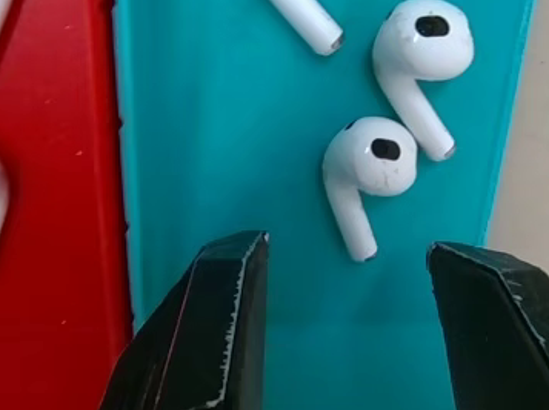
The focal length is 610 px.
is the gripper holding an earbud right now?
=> no, there's nothing between its fingers.
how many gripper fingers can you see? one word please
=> two
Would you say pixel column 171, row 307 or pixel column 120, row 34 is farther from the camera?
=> pixel column 120, row 34
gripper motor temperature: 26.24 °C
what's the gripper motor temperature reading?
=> 26.24 °c
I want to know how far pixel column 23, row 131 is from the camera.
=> 106 mm
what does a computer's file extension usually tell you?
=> what type of file it is
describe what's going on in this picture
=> a dark two-fingered gripper is hovering over a teal tray with white earbuds lying in it. to the left there's a red surface with a bit of something white at the edge, and a strip of beige shows on the right.
